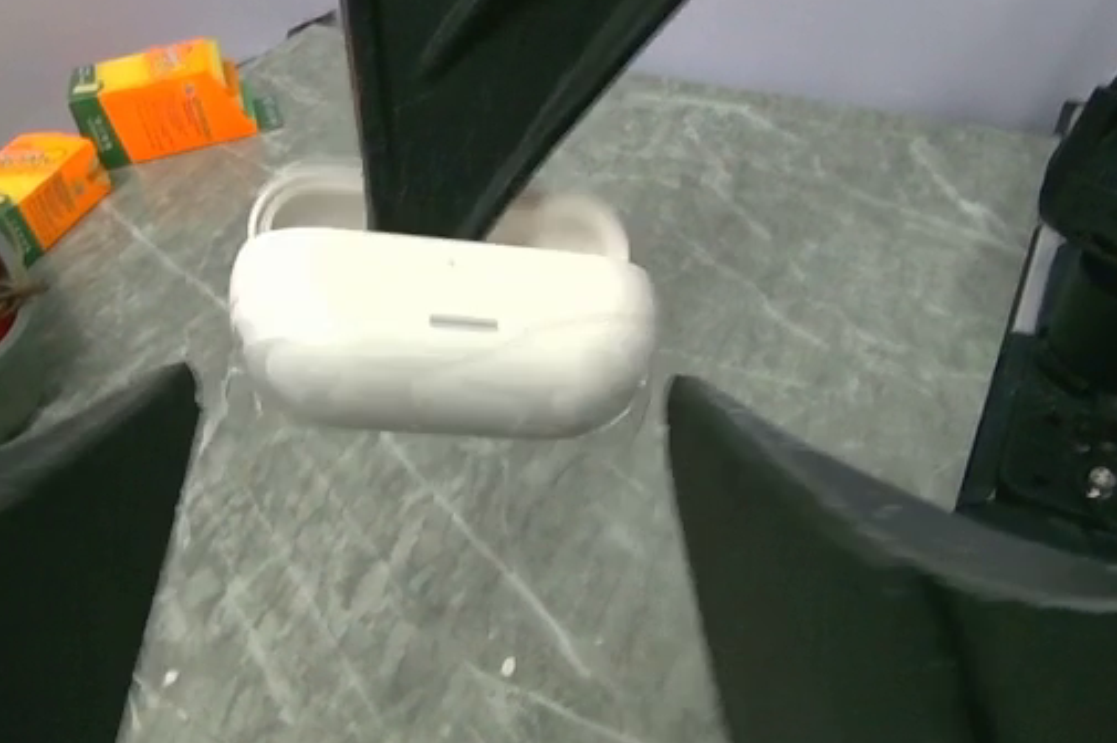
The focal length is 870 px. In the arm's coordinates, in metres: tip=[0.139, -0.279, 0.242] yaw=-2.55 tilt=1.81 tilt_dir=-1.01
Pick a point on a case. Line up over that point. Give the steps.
Case: at (445, 330)
Spot straight below the gripper: (431, 391)
Gap right in the image ≈ 0.005 m
Gap up in the image ≈ -0.013 m (measured parallel to the ground, though from here the point appears above the landing spot)
Image right, in the arm's axes = (cos(yaw), sin(yaw)) = (cos(-2.55), sin(-2.55)) = (-0.830, -0.558)
Image up, in the arm's axes = (-sin(yaw), cos(yaw)) = (0.558, -0.830)
Move = gap right * image right + gap up * image up = 0.005 * (-0.830, -0.558) + (-0.013) * (0.558, -0.830) = (-0.011, 0.008) m
Goal = tip + move = (0.139, -0.279) + (-0.011, 0.008) = (0.128, -0.271) m
Length of the move = sqrt((-0.011)^2 + 0.008^2) = 0.014 m
Lined up before moving (within 0.02 m)? 0.014 < 0.02, so yes
